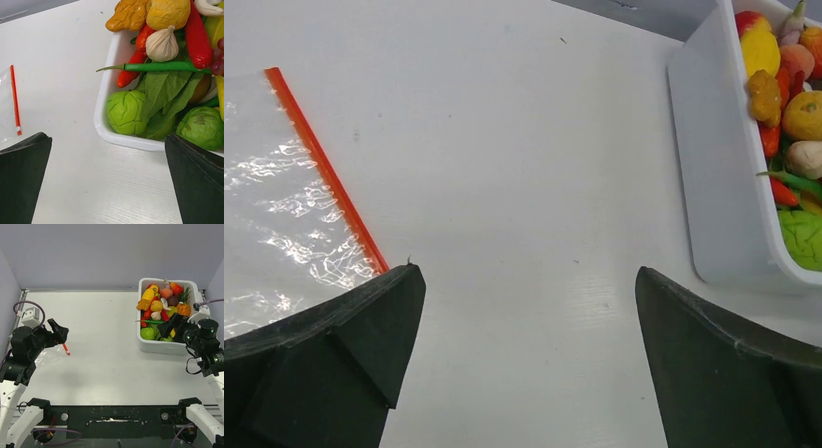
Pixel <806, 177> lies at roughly 46 cm from the camera.
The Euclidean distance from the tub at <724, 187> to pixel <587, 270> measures 20 cm.
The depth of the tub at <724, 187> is 48 cm.
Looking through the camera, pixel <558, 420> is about 40 cm away.
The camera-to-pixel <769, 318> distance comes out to 56 cm.
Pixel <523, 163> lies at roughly 48 cm from the camera.
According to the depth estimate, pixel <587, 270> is 47 cm from the camera.
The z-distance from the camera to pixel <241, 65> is 40 cm.
